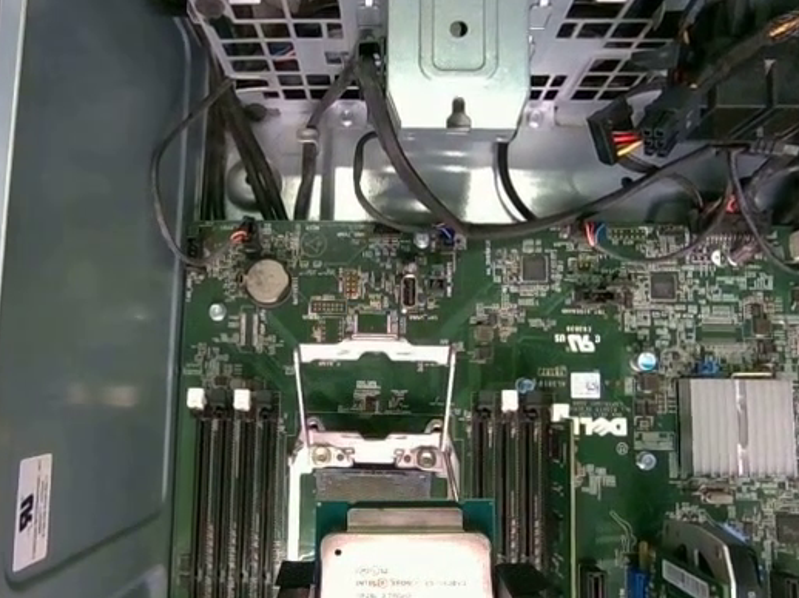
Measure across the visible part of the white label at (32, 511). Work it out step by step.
True size ≈ 3.1 cm
Endpoints: (30, 567), (34, 457)
Apparent size = √((34 − 30)² + (567 − 457)²) = 110 px
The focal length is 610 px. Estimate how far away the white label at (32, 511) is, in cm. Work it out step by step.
Distance = focal length × true size / apparent size = 610 × 3.1 / 110 = 17.2 cm
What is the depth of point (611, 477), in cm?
26.9
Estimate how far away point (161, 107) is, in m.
0.260
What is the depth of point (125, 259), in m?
0.228
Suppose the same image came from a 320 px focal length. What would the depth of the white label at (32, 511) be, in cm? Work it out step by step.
Distance = focal length × true size / apparent size = 320 × 3.1 / 110 = 9.0 cm
